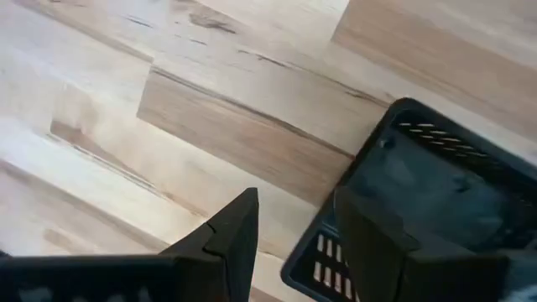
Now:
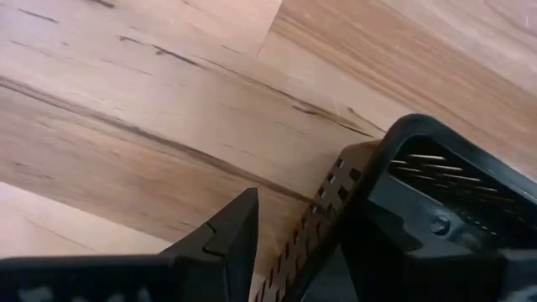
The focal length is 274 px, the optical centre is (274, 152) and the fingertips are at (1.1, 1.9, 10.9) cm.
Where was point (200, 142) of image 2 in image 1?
[281, 114]
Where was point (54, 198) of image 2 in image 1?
[201, 148]
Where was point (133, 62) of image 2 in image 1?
[245, 65]
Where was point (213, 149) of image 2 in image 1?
[289, 119]
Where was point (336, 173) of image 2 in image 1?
[369, 136]
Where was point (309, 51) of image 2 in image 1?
[357, 53]
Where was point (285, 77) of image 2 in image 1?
[340, 72]
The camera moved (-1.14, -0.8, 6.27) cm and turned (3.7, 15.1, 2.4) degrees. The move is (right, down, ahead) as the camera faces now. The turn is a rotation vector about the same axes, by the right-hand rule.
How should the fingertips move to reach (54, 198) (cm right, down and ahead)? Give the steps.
Same point in image 1: (201, 148)
Lens distortion: too large to triangulate
Depth ~ 11.2 cm
Right of the camera = (x - centre x) * depth / focal length = (54 - 274) * 11.2 / 274 = -9.0 cm
Down from the camera = (y - centre y) * depth / focal length = (198 - 152) * 11.2 / 274 = 1.9 cm
From the fingertips = (right, down, depth) - fingertips = (-9.0, 1.9, 11.2) - (1.1, 1.9, 10.9) = (-10.1, 0.0, 0.3) cm
Is that point where the fingertips would close? no
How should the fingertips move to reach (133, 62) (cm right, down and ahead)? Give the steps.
Same point in image 1: (245, 65)
Lens distortion: small
Without the rotation = (245, 65) rotated by (-3.7, -15.1, -2.4) degrees = (166, 82)
Disparity in x = 166 - 133 = 33 px
Pixels from centre = 166 - 274 = -108 px
Depth = (focal length * move right - pixels from centre * move ahead) / disparity = (274 * (-1.14) - (-108) * 6.27) / 33 = (-312.36 - (-677.16)) / 33 = 364.8 / 33 = 11.1 cm
Right of the camera = (x - centre x) * depth / focal length = (133 - 274) * 11.1 / 274 = -5.7 cm
Down from the camera = (y - centre y) * depth / focal length = (62 - 152) * 11.1 / 274 = -3.6 cm
From the fingertips = (right, down, depth) - fingertips = (-5.7, -3.6, 11.1) - (1.1, 1.9, 10.9) = (-6.8, -5.5, 0.2) cm
Is that point where the fingertips would close? no
